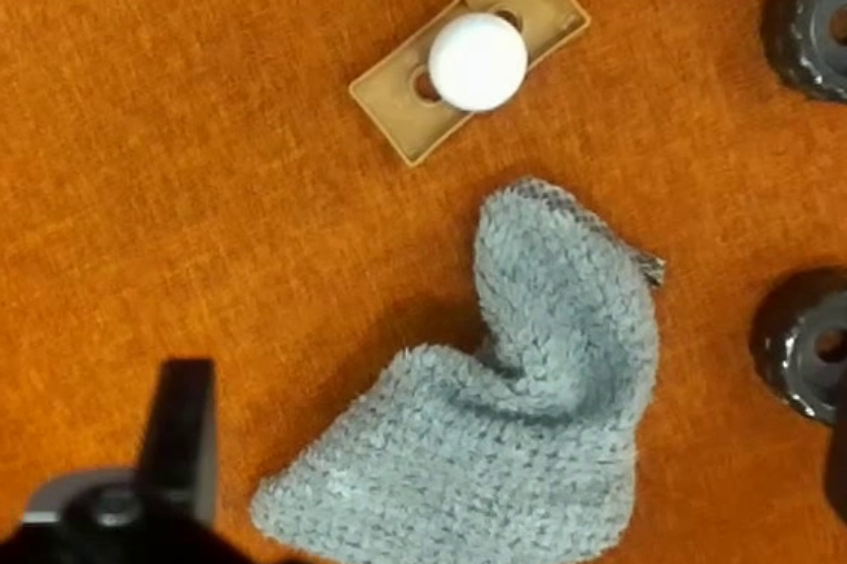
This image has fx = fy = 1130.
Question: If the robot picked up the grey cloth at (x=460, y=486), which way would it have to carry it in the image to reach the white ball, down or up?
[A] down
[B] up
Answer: B

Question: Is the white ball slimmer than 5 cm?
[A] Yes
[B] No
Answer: A

